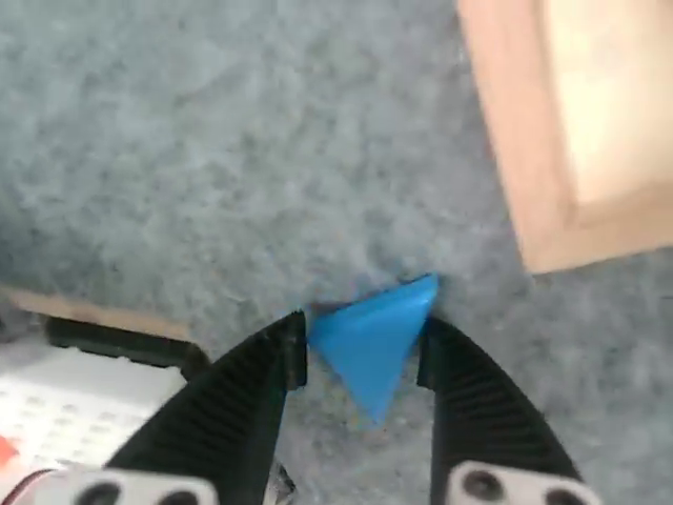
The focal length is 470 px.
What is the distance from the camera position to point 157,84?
3.72 inches

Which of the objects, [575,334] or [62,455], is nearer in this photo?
[575,334]

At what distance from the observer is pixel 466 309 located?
0.12 m

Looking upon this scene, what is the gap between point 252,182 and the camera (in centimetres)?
10.4

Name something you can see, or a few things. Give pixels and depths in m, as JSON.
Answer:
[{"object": "light blue triangle", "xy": [370, 341], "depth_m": 0.117}]

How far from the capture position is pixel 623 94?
8.3 cm

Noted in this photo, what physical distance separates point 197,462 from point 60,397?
7.3cm

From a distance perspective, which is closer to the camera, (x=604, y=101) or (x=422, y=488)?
(x=604, y=101)

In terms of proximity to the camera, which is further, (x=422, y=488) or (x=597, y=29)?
(x=422, y=488)

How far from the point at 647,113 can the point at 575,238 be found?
0.082 feet

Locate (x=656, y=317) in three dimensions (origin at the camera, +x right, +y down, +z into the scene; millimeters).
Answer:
(71, 15, 109)

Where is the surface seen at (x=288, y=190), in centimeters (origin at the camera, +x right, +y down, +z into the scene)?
(-1.3, -1.4, 10.4)

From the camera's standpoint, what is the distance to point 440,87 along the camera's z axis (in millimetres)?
88

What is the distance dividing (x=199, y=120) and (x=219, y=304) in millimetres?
49

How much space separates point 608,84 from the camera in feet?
0.27

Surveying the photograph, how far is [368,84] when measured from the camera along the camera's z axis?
89mm

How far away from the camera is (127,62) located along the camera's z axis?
0.305 feet

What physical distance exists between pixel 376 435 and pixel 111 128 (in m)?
0.11
